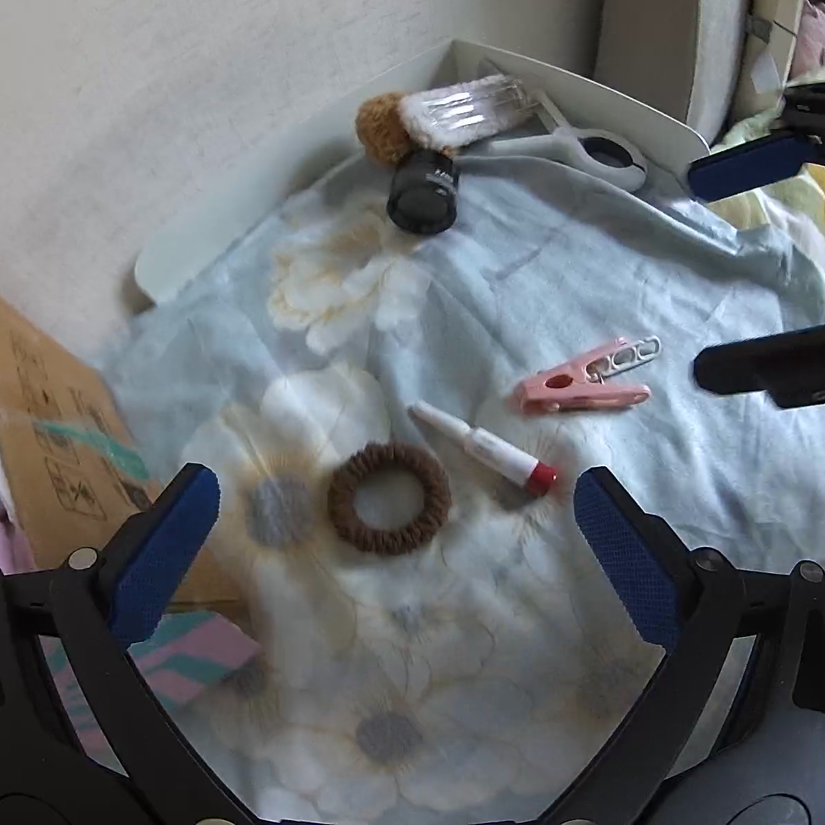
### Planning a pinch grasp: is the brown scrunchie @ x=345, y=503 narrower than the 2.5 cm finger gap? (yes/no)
No.

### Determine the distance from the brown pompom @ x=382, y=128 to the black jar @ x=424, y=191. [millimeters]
That's roughly 54 mm.

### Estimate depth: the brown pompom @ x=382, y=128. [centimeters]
About 23.1 cm from the camera.

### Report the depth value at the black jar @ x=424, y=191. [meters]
The camera is 0.222 m from the black jar @ x=424, y=191.

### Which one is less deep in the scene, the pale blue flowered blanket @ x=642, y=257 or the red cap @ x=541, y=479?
The red cap is nearer the lens.

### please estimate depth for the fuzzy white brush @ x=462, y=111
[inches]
I'd say 9.1 in.

